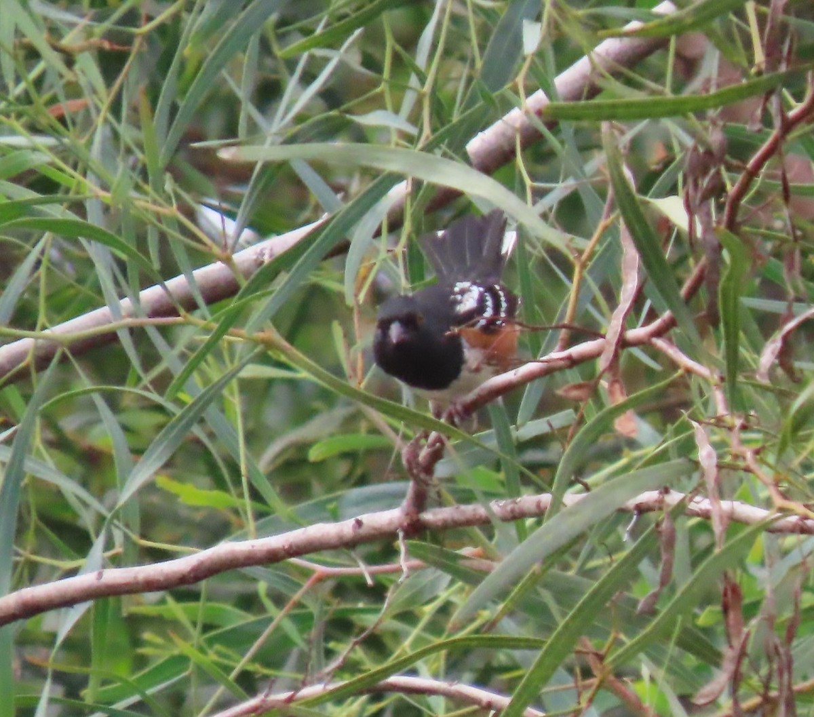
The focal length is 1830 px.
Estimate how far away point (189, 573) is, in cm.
68.2
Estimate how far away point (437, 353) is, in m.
0.848
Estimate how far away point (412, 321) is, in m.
0.844
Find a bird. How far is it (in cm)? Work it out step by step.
Position in the image: (452, 313)
Edge pixels: (420, 393), (496, 209)
Apparent span = sqrt((496 - 420)^2 + (393 - 209)^2) = 199 px
True span ≈ 9.5 cm
Distance from the camera = focal length * true span / apparent span = 1830 * 9.5 / 199 = 87.4 cm
